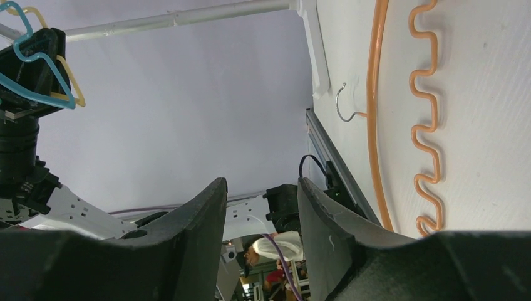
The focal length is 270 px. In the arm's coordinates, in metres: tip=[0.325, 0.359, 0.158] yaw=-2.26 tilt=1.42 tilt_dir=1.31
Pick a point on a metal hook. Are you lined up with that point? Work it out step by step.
Metal hook: at (364, 115)
Spot straight below the gripper: (517, 140)
Error right in the picture ≈ -0.090 m
Error up in the picture ≈ -0.178 m, ignoring height (the point only appears above the landing spot because of the viewpoint)
Picture right, in the arm's axes = (cos(yaw), sin(yaw)) = (cos(-2.26), sin(-2.26)) = (-0.636, -0.772)
Picture up, in the arm's axes = (-sin(yaw), cos(yaw)) = (0.772, -0.636)
Move = error right × picture right + error up × picture up = -0.090 × (-0.636, -0.772) + (-0.178) × (0.772, -0.636) = (-0.080, 0.183) m
New position = tip + move = (0.325, 0.359) + (-0.080, 0.183) = (0.245, 0.542) m
Length of the move = √((-0.080)² + 0.183²) = 0.200 m
Lined up (within 0.02 m)? 0.200 ≥ 0.02, so no
